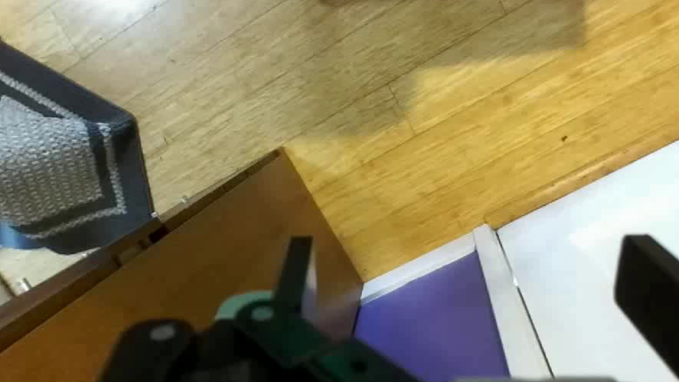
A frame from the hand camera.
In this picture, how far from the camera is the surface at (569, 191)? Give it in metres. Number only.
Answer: 1.34
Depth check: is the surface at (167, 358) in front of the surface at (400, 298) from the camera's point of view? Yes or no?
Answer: Yes.
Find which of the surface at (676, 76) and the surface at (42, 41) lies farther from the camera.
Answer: surface at (42, 41)
